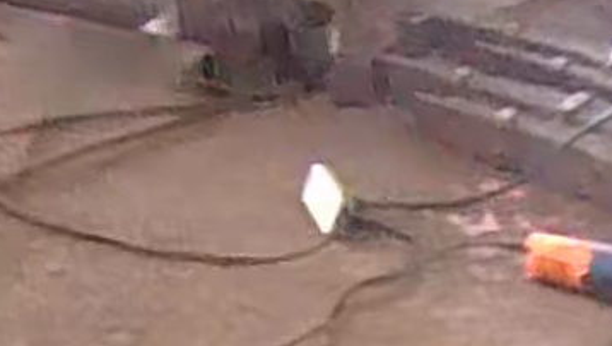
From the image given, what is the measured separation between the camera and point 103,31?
221.8 cm

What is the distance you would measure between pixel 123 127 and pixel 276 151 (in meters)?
0.232

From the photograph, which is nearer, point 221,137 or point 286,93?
point 221,137

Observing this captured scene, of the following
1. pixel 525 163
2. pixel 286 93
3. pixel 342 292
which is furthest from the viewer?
pixel 286 93

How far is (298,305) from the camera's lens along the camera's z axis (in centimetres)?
149.0

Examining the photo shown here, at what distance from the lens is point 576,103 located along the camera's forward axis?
185.1 cm

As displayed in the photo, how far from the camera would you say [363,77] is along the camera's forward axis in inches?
80.18

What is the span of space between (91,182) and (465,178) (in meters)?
0.523

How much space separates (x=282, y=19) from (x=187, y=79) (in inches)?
8.13

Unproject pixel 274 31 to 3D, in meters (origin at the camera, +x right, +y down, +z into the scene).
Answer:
(-0.050, -0.225, 2.001)

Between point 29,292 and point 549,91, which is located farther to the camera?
point 549,91

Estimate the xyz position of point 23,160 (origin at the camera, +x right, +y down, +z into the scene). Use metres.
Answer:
(-0.414, -0.019, 1.850)

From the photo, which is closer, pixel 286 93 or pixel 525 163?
pixel 525 163

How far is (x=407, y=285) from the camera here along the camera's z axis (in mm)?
1538

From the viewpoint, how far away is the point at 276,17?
6.549 feet

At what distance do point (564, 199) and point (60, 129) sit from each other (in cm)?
74.5

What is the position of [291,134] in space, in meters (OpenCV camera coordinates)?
(-0.021, -0.057, 1.848)

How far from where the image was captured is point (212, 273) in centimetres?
154.2

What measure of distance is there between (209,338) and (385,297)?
22.5 centimetres

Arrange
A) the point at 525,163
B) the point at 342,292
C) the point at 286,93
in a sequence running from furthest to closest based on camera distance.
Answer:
the point at 286,93 > the point at 525,163 > the point at 342,292

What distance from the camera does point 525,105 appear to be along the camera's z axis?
1868mm

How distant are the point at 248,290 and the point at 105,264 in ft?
0.669

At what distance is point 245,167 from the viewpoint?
70.73 inches
